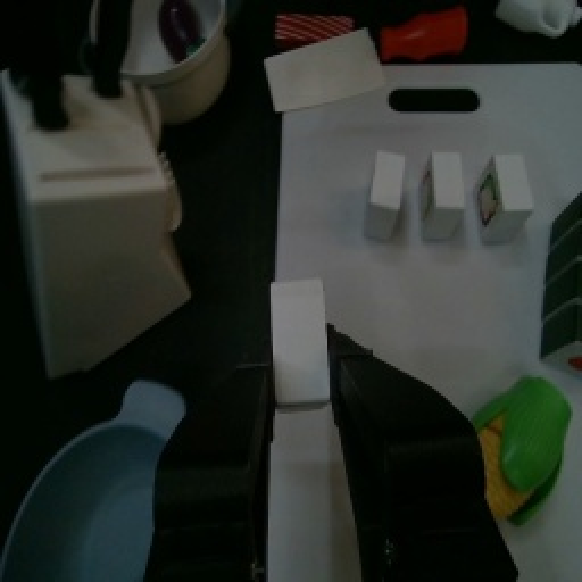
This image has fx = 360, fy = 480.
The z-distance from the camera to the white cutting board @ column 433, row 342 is 25.0 cm.
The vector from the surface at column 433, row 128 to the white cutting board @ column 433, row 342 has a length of 13.7 cm.
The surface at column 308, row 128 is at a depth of 30.2 cm.
